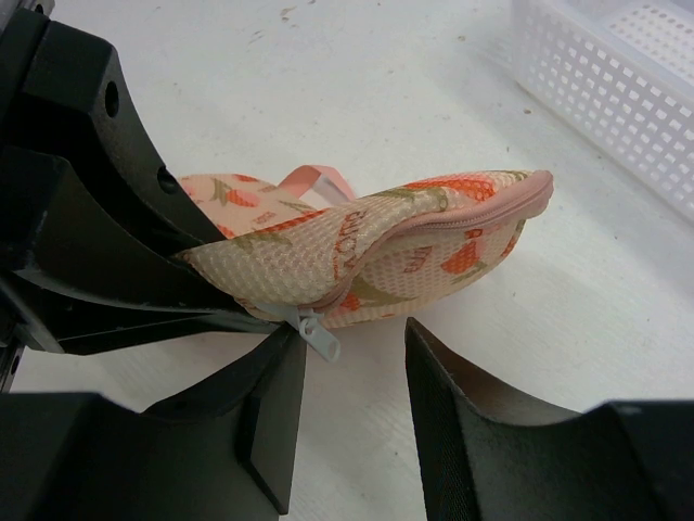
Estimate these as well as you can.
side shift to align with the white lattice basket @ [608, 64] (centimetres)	right 16.3
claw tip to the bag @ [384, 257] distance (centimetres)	2.9
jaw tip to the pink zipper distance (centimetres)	6.8
